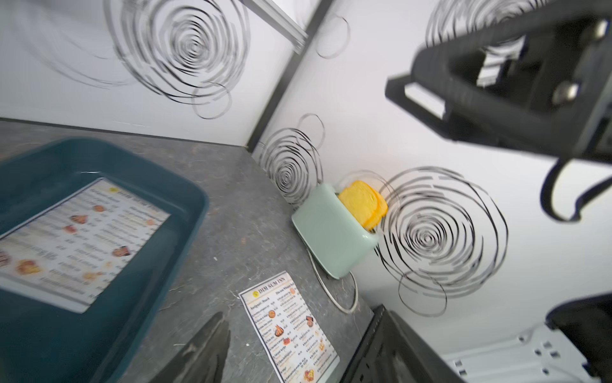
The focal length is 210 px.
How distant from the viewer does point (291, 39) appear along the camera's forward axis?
2.272 feet

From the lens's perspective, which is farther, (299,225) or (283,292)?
(299,225)

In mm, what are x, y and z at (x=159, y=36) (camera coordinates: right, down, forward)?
(-332, -339, 492)

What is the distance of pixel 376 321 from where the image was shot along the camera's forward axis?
0.580 m

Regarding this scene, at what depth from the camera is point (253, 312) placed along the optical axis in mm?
408

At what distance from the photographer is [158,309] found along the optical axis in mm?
268

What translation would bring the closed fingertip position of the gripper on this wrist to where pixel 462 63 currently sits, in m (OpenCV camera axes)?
(0.088, -0.118, 0.024)

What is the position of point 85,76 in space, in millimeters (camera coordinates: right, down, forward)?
(-466, -235, 454)

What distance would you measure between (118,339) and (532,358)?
0.528 meters

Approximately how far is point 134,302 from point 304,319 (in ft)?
1.016

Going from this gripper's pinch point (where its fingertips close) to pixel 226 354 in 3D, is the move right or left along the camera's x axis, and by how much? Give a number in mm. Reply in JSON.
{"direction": "left", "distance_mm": 33}

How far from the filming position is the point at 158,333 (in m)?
0.309

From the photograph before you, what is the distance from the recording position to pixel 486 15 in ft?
1.586

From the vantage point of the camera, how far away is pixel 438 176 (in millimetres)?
547

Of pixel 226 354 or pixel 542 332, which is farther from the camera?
pixel 542 332

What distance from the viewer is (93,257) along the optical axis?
1.053ft

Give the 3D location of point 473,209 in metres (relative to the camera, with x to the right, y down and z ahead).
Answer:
(0.406, 0.035, 0.509)

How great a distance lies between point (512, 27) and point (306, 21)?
76.1cm

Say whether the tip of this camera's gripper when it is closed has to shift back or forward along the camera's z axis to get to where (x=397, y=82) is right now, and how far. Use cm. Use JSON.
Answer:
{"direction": "forward", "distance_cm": 9.3}

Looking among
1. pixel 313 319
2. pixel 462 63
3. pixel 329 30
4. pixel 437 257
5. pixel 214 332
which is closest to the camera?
pixel 214 332

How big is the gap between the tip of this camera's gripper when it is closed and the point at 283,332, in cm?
37.8

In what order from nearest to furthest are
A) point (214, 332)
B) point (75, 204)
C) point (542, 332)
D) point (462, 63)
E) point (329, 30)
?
point (214, 332)
point (462, 63)
point (542, 332)
point (75, 204)
point (329, 30)

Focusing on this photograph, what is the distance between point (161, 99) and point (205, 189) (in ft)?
0.852

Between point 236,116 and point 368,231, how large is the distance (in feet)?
1.908

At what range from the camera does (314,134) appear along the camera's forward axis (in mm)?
751

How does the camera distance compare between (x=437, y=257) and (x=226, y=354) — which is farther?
(x=437, y=257)

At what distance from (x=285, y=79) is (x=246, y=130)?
0.761 feet
